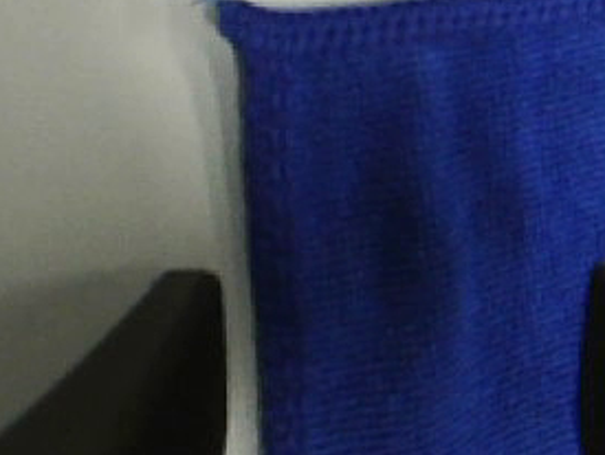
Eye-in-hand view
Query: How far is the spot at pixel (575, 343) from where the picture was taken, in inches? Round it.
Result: Its depth is about 6 in.
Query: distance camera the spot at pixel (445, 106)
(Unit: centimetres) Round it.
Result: The spot at pixel (445, 106) sits about 14 cm away.
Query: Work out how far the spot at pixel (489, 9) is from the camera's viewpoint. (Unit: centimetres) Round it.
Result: Roughly 14 cm.
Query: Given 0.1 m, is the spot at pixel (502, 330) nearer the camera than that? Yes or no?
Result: No
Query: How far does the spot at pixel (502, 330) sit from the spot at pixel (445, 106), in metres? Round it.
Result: roughly 0.03 m
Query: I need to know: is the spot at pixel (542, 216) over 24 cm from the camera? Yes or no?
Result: No
